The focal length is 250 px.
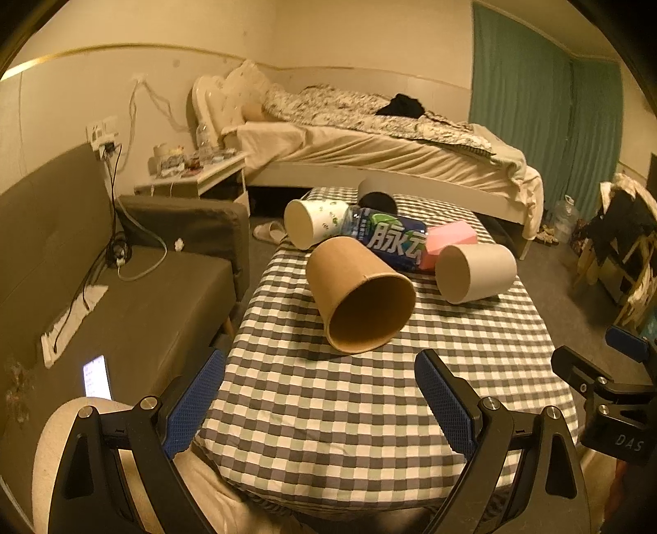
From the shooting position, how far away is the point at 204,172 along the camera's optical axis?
87.0 cm

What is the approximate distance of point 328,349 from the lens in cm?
23.4

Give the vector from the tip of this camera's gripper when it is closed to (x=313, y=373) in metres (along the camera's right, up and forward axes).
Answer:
(-0.004, -0.046, 0.083)

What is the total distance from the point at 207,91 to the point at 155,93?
0.353 meters

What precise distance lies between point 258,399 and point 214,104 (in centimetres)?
154.9

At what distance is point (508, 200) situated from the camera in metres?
1.093

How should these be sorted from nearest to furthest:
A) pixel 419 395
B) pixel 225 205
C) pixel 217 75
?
pixel 419 395
pixel 225 205
pixel 217 75

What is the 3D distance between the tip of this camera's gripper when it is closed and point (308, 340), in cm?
11.4

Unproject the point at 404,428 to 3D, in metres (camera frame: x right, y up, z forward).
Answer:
(0.069, -0.119, 0.172)

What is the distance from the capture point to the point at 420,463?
147 mm

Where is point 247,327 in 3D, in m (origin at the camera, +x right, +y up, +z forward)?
(-0.074, -0.047, 0.253)

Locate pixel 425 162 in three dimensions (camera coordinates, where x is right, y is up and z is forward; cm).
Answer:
(55.2, 62.1, 112.7)

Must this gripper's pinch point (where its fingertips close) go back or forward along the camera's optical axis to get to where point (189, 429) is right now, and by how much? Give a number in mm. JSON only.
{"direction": "back", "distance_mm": 60}

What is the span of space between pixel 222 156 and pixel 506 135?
298.1 centimetres

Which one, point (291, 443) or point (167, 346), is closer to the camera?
point (291, 443)

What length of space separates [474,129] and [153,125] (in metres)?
2.265

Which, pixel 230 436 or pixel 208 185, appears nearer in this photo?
pixel 230 436

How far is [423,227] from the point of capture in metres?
0.301

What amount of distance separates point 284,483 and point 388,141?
1.347 m

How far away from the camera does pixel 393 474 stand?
0.142 meters

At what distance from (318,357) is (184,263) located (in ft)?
2.018

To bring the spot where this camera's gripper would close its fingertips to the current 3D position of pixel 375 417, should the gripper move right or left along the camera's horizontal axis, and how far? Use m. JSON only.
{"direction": "right", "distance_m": 0.046}

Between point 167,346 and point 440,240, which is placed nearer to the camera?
point 440,240

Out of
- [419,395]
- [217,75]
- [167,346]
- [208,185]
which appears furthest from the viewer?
[217,75]

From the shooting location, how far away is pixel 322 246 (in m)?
0.249

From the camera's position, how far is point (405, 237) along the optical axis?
0.296m

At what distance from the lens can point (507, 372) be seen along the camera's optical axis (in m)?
0.203
